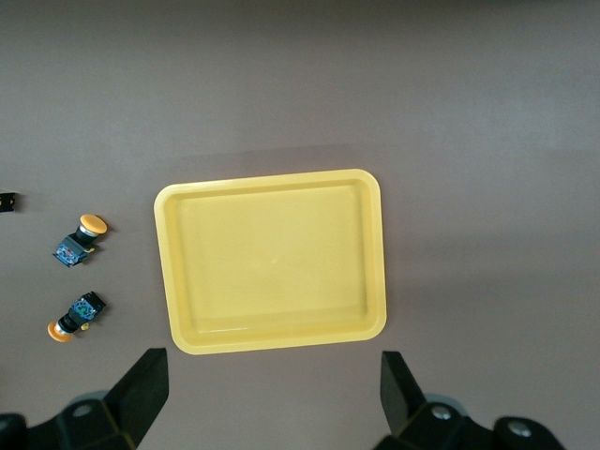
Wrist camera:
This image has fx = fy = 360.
The image puts the spot at pixel column 90, row 237 at a depth of 544 millimetres.
The depth at the spot at pixel column 559, row 323 is 596 millimetres.
In this image, the depth of the spot at pixel column 430, row 117 is roughly 551 millimetres.
